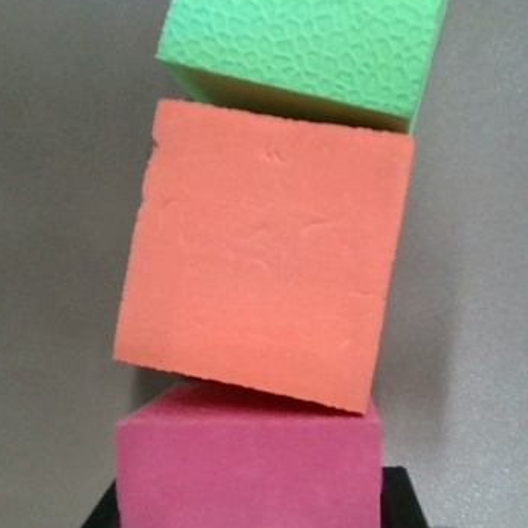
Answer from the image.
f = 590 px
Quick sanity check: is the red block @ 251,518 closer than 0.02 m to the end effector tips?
No.

